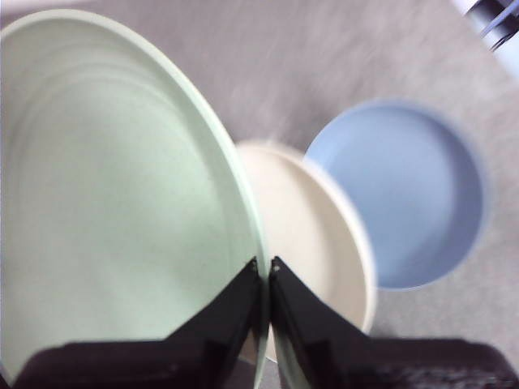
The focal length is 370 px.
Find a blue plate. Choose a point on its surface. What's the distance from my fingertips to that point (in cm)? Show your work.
Where the fingertips would meet: pixel (265, 269), depth ~ 13.3 cm
Blue plate: pixel (406, 169), depth ~ 38.0 cm
Ahead = object depth - fingertip depth = 38.0 - 13.3 = 24.7 cm
Right of the fingertips ~ 14.6 cm
Down from the fingertips ~ -5.3 cm
Distance = sqrt(ahead**2 + right**2 + down**2) = sqrt(24.7**2 + 14.6**2 + (-5.3)**2) = 29.2 cm
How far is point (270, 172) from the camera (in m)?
0.30
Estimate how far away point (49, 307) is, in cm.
19.5
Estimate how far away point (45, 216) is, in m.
0.19
